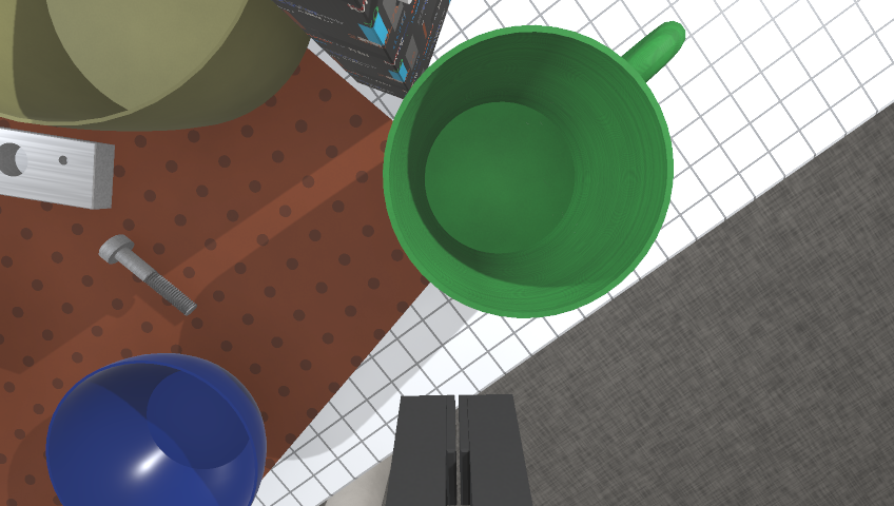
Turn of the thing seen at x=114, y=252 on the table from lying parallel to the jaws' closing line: 42 degrees
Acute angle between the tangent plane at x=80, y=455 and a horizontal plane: 74 degrees
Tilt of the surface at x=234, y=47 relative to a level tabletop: 89 degrees
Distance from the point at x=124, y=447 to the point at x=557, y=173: 11 in
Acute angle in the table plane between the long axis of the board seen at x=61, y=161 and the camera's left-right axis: 9 degrees
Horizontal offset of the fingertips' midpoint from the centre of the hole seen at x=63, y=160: 8 in
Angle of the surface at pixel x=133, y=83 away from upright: 90 degrees
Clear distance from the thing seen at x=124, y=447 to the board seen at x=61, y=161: 3 in
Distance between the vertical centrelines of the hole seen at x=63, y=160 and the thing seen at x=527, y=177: 8 in
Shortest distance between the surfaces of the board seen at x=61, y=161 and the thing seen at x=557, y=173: 6 in
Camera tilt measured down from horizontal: 82 degrees
